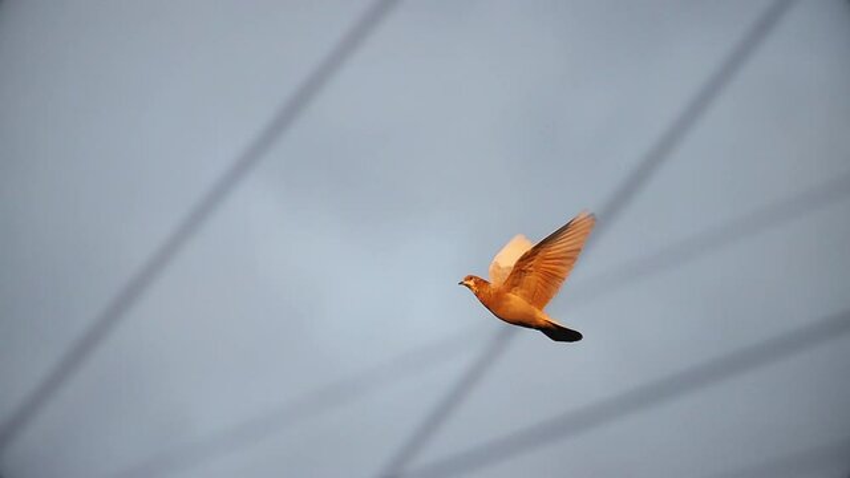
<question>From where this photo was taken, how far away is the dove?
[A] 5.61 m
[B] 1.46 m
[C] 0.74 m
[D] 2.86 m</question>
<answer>B</answer>
